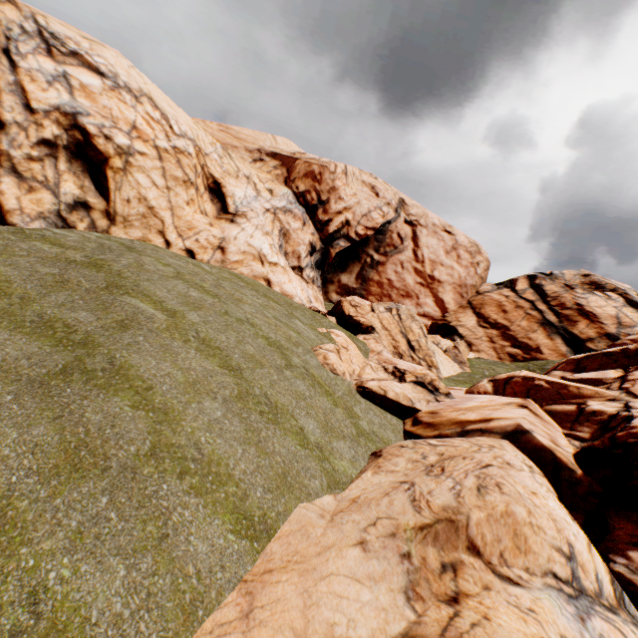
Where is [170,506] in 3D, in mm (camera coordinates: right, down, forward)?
(-2708, 3438, 5836)

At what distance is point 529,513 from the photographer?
20.3 ft

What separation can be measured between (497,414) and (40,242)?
1993 centimetres

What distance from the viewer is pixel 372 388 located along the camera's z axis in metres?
13.5

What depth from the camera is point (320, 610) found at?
5066mm

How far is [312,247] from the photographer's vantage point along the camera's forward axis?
101ft

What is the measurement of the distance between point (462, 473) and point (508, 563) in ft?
6.06

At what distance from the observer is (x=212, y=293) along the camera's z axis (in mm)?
14578

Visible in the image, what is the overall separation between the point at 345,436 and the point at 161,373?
6001 millimetres

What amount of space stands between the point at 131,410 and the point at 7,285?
697 centimetres

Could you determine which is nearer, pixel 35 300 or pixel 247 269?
pixel 35 300

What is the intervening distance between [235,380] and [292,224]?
2338 centimetres

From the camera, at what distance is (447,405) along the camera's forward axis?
14531 millimetres

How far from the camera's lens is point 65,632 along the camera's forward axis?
422 centimetres

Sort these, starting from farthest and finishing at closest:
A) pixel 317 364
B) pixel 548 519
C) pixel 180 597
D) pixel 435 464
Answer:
pixel 317 364
pixel 435 464
pixel 548 519
pixel 180 597

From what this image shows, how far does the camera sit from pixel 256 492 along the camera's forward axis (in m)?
7.09

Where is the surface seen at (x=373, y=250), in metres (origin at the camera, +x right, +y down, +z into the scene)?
(6.08, -7.65, 35.72)

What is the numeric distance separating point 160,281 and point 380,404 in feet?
35.1

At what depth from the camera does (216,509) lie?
20.6 feet

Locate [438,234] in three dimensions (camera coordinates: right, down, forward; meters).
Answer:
(14.16, -10.01, 37.91)

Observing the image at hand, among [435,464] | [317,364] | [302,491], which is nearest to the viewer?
[302,491]

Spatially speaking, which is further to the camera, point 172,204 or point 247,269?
point 247,269

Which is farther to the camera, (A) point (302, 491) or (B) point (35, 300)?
(B) point (35, 300)
